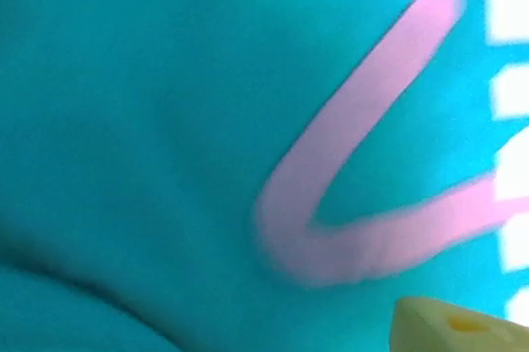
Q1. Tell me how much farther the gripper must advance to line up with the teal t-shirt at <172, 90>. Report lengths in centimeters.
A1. 2.2 cm

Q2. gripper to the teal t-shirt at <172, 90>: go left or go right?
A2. left

